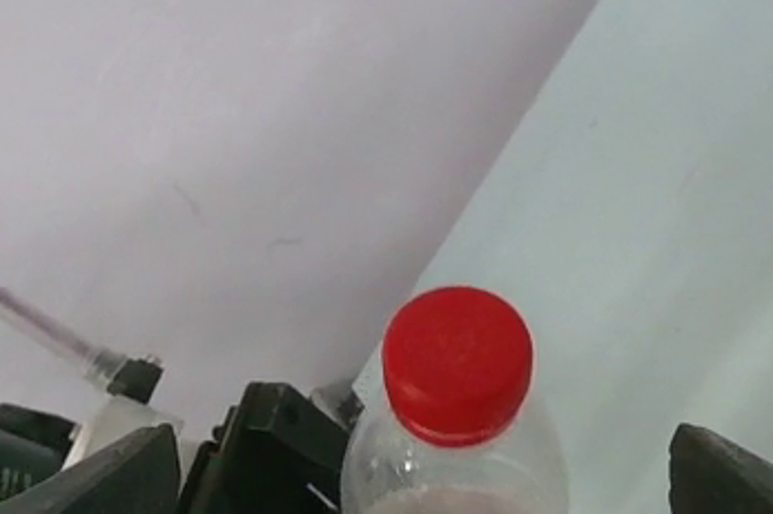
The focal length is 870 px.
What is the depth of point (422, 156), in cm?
85.6
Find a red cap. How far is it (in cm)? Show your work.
Location: (455, 352)
Opposite edges: (456, 288), (456, 446)
Span in the image = 446 - 288 = 158 px
Physical span ~ 3.6 cm
Depth = focal length * physical span / span in the image = 870 * 3.6 / 158 = 19.8 cm
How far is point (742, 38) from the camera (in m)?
0.634
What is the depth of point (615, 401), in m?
0.587
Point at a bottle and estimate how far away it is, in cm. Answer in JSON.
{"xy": [455, 472], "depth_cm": 22.4}
